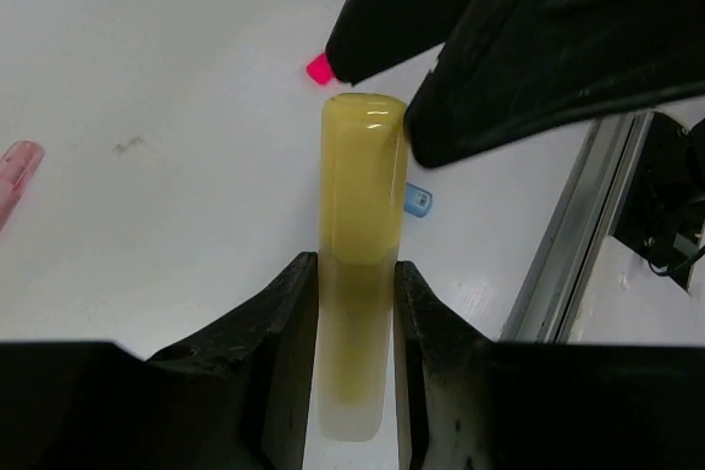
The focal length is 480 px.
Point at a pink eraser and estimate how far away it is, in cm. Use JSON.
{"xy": [11, 189], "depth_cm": 37.5}
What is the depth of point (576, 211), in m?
0.541
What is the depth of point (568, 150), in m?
0.561
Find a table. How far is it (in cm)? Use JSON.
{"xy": [169, 64], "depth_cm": 44.7}
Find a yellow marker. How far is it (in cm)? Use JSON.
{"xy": [364, 187], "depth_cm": 12.9}
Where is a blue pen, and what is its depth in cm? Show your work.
Pixel: (418, 202)
Opposite edges: (418, 187), (418, 217)
Apparent size = 217 - 187 = 30 px
True size: about 3.0 cm
Depth = focal length * true size / apparent size = 480 * 3.0 / 30 = 48.0 cm
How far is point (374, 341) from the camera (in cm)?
14.8
